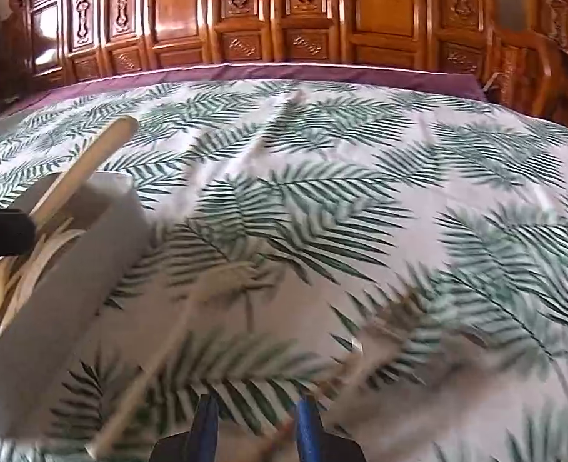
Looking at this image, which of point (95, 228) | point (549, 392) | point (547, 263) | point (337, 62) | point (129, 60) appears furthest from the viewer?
point (129, 60)

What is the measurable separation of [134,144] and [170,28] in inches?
40.93

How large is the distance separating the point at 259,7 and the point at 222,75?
0.313m

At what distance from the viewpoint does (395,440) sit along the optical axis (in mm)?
163

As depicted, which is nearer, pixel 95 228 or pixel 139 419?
pixel 139 419

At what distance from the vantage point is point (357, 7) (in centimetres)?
105.4

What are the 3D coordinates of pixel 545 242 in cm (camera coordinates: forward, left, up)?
(27.8, -22.5, 0.3)

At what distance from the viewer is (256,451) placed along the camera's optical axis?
16.2 centimetres

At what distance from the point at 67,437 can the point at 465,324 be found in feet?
0.811

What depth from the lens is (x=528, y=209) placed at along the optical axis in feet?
1.029

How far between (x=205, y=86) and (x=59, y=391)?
0.550m

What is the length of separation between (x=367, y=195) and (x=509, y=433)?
0.221 metres

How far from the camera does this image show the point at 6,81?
4.906ft

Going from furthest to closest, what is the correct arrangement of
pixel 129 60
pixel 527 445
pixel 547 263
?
pixel 129 60 > pixel 547 263 > pixel 527 445

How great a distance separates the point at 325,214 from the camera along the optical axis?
1.011 feet

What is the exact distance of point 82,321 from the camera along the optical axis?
0.224 metres

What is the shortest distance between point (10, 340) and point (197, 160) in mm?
274

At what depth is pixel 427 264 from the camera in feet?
0.851

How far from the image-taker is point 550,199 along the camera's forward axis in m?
0.330

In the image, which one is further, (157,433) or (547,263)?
(547,263)

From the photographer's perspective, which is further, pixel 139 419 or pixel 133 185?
pixel 133 185

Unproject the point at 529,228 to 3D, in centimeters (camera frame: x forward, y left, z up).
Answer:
(29.1, -21.6, 1.4)

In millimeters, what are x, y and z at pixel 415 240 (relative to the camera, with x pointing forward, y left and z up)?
(279, -99, -4)
